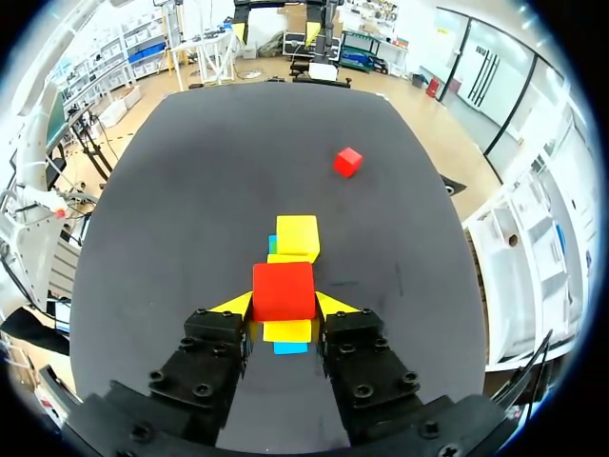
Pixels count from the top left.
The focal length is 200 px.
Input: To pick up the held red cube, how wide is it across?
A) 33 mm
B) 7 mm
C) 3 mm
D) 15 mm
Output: A
